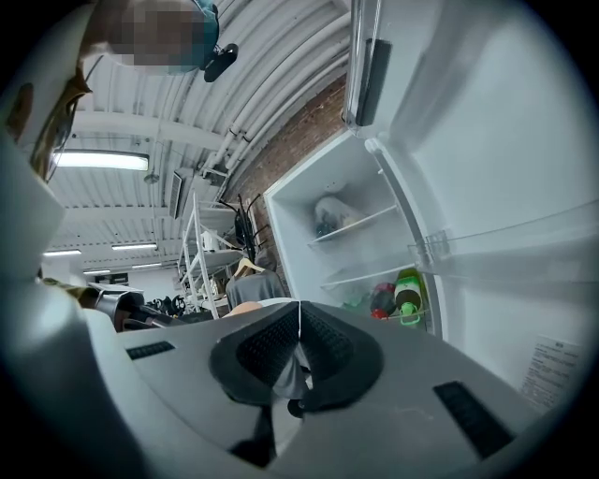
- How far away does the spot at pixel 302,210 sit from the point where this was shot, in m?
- Around 0.702 m
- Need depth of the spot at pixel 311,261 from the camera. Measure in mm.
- Around 621 mm
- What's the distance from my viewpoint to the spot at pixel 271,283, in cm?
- Around 75.6 cm
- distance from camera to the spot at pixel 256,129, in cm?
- Around 113.1 cm
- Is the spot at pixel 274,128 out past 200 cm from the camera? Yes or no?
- No
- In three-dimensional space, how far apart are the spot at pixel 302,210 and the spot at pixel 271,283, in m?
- Around 0.436 m
